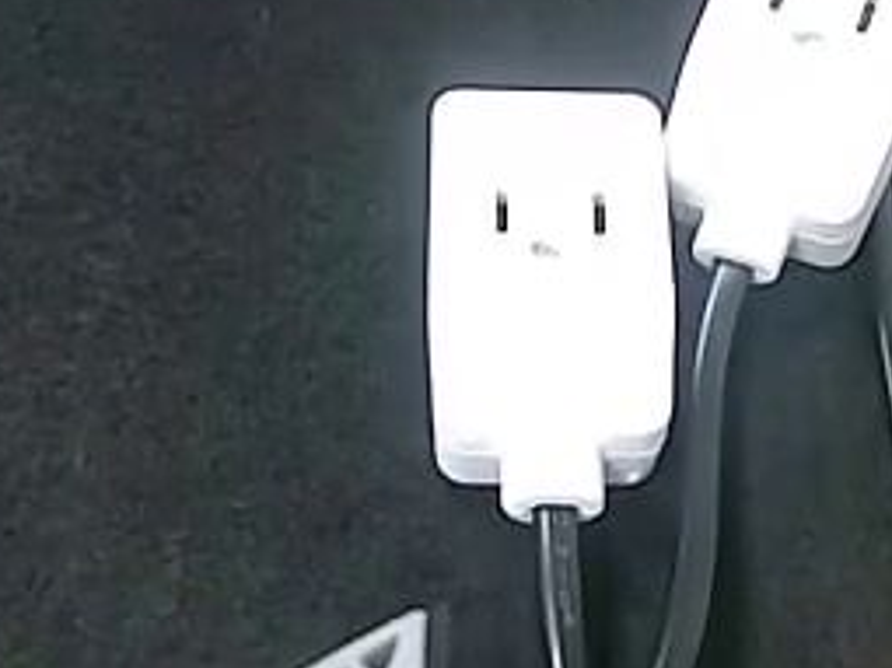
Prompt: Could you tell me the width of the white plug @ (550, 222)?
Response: 2.9 cm

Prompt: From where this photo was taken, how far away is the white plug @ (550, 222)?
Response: Somewhere near 19.4 cm.

